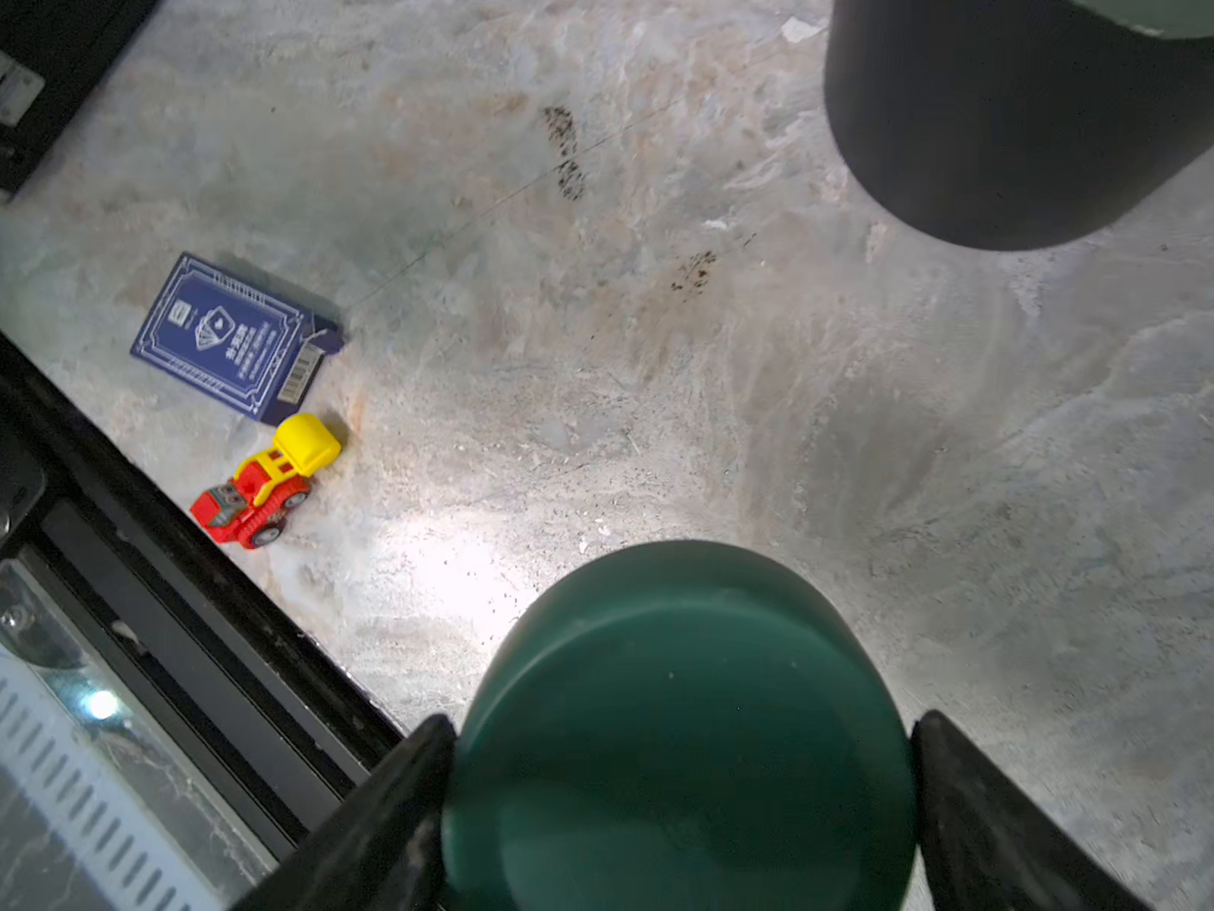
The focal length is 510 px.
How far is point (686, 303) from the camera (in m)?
0.27
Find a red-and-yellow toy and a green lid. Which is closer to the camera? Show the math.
Red-and-yellow toy: pixel (245, 507), depth ≈ 25.4 cm
Green lid: pixel (685, 748), depth ≈ 7.4 cm
Depths: 7.4 < 25.4
Closer: green lid
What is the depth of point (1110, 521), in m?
0.24
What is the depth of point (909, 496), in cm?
24.6
